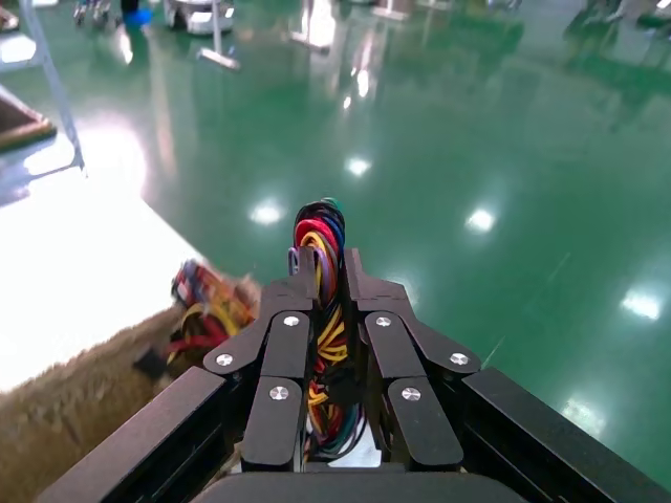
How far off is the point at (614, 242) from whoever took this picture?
200 centimetres

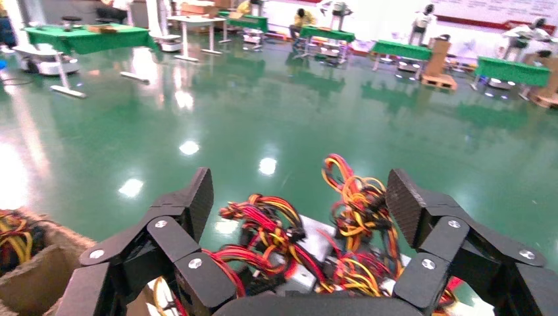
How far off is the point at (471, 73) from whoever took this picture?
635 centimetres

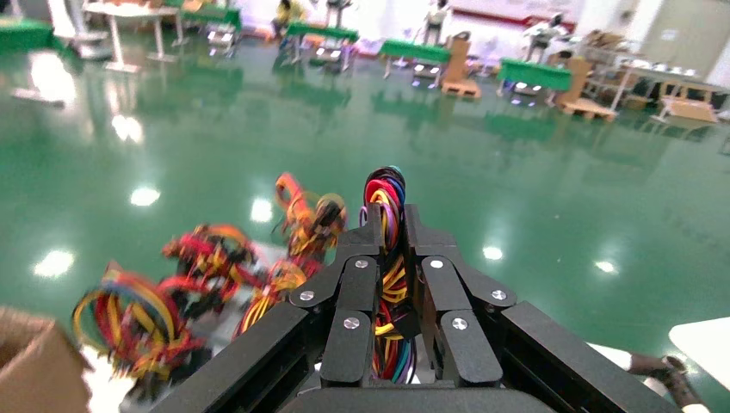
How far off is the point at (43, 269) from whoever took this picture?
172 centimetres

